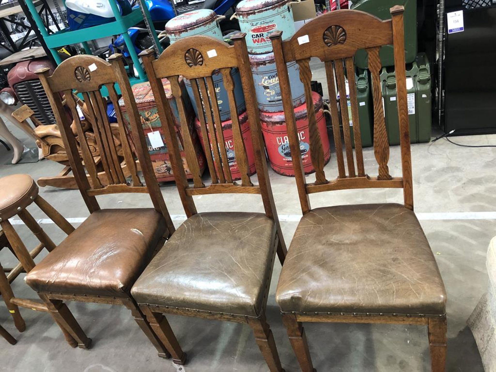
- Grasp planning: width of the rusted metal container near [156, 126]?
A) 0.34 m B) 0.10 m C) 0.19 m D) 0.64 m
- A
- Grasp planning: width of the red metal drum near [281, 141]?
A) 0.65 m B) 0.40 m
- B
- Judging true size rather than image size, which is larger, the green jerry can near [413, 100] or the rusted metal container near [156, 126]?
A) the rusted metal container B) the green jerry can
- A
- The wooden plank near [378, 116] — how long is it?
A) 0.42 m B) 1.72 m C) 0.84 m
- A
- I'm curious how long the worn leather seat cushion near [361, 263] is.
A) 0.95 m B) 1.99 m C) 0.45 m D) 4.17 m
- C
